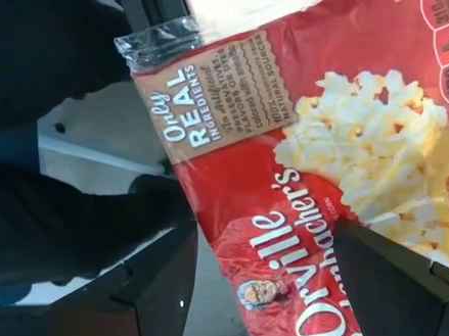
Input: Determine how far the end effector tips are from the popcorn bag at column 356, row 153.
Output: around 1.5 inches
